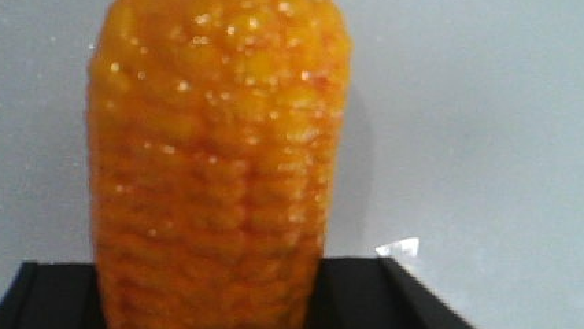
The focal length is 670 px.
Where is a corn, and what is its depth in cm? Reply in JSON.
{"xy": [222, 132], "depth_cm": 9.6}
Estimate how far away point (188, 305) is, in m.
0.102
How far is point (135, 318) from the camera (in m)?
0.105
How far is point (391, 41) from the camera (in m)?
0.140
